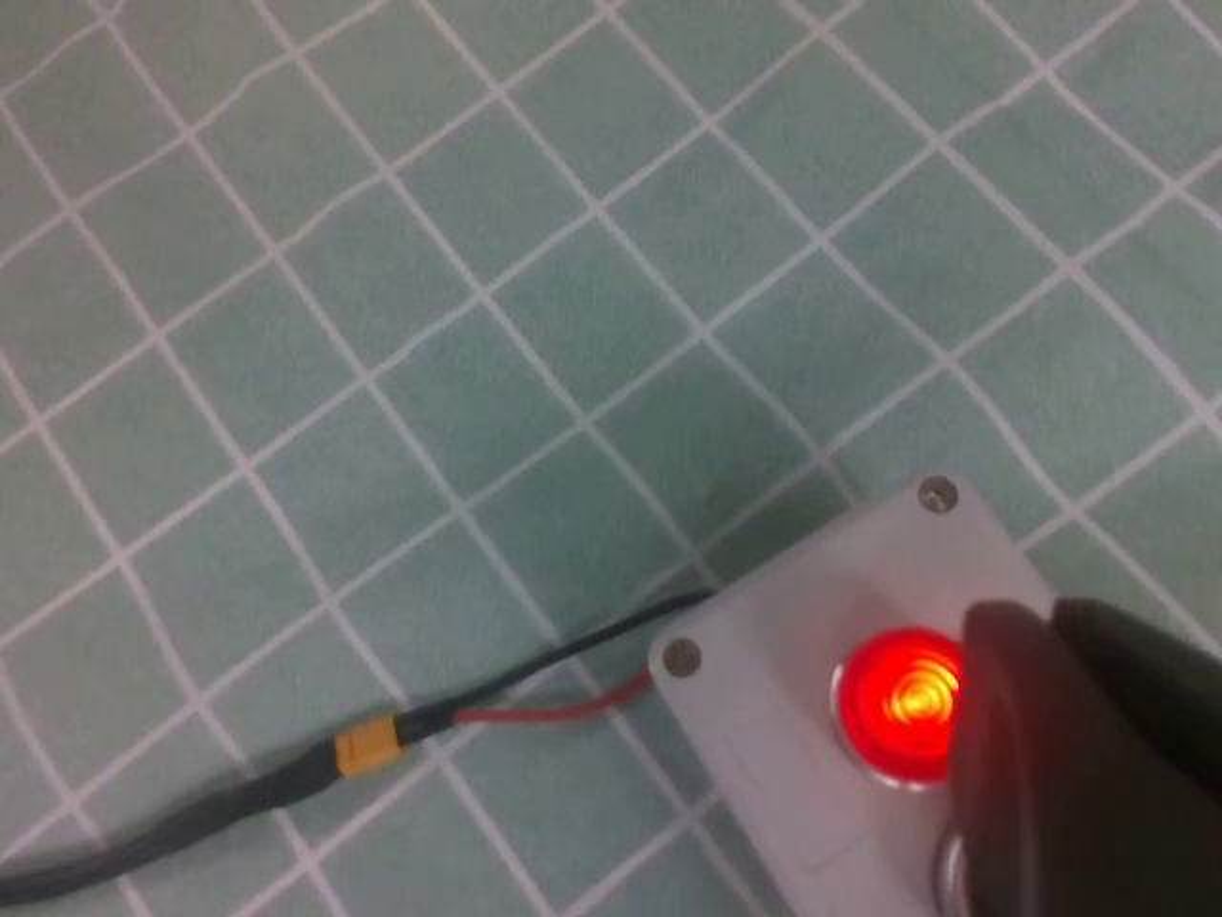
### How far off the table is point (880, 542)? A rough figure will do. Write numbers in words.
seven centimetres

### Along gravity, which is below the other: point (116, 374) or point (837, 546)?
point (116, 374)

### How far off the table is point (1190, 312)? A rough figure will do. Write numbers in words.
zero centimetres

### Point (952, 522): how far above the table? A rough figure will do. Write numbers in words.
six centimetres

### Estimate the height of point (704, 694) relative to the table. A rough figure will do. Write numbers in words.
six centimetres

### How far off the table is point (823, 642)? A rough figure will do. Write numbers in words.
seven centimetres

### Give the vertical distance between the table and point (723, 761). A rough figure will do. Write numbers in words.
six centimetres

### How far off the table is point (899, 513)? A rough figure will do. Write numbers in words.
six centimetres

